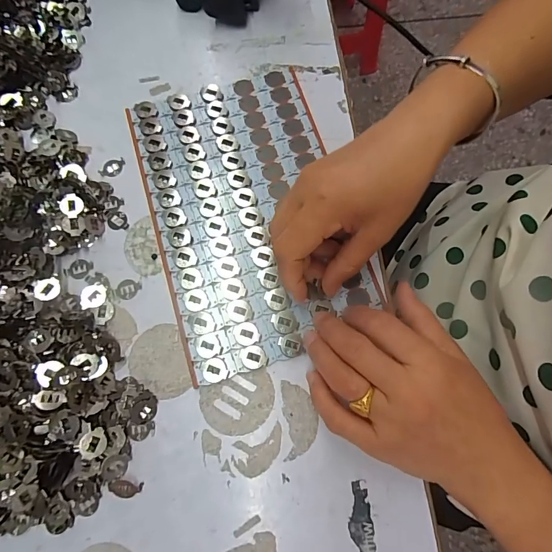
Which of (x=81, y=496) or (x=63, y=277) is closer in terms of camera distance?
(x=81, y=496)

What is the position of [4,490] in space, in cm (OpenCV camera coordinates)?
(-17.3, 13.6, 23.7)

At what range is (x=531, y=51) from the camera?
0.845ft

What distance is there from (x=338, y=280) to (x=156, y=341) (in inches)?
5.71

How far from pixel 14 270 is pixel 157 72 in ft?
0.718

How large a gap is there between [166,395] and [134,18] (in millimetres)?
368

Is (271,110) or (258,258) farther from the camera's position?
(271,110)

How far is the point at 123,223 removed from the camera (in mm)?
312

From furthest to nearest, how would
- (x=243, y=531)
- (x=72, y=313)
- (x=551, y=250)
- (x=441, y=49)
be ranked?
(x=441, y=49) > (x=72, y=313) > (x=243, y=531) > (x=551, y=250)

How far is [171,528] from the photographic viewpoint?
252 mm

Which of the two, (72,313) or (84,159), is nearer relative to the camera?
(72,313)

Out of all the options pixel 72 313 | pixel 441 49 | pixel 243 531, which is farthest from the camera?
pixel 441 49

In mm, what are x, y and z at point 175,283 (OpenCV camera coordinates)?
(-78, 6, 292)

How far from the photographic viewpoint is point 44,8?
359mm

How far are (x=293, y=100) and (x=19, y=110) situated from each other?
245 mm

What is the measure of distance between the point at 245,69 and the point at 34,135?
201 mm

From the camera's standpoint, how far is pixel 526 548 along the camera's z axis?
0.735ft

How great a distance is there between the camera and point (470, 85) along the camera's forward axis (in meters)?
0.247

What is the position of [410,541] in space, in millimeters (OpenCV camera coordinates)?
(90, 177, 249)

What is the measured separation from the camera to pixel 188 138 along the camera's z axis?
325mm

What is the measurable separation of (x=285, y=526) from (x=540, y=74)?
1.201 feet

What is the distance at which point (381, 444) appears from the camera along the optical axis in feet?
0.748

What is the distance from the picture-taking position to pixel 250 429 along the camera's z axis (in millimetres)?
267
